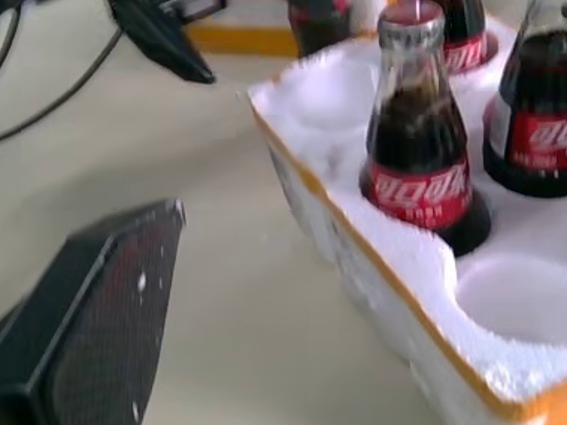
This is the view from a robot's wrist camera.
Guess how far the spot at column 425, row 105 is from the lens. Round it. Answer in a sentence.
Answer: The picture puts the spot at column 425, row 105 at a depth of 25 centimetres.
What's the length of the vector from the spot at column 370, row 130 to the spot at column 452, row 303? Round it. Answer in a sentence.
Answer: In the real scene, the spot at column 370, row 130 and the spot at column 452, row 303 are separated by 9 centimetres, point to point.
Identify whichever of the spot at column 367, row 222 and the spot at column 275, row 148 lies farther from the camera. Answer in a sentence.
Answer: Between the spot at column 367, row 222 and the spot at column 275, row 148, the more distant from the lens is the spot at column 275, row 148.
Is the spot at column 154, row 272 farther from the camera than the spot at column 452, row 303? Write 1 for yes and 0 for no.
Answer: 0
Does the spot at column 391, row 55 fall at a range of less than 59 centimetres from the camera? Write 1 for yes and 0 for no.
Answer: 1
In this image, is the spot at column 370, row 130 over 20 centimetres away from the camera? Write 1 for yes and 0 for no.
Answer: 1
